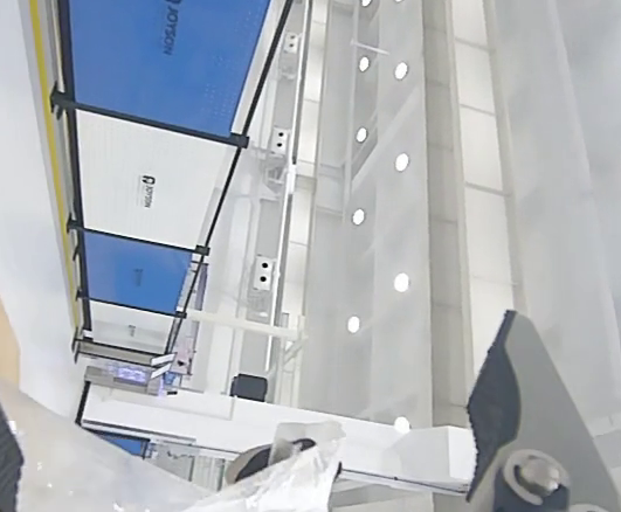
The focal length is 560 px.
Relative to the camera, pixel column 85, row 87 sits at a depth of 2.97 m.
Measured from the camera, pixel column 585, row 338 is 6.93 m away.
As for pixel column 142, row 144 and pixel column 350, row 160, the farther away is pixel column 350, row 160.
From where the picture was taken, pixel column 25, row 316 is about 3.40 m away.
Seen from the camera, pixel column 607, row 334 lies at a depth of 6.66 m.
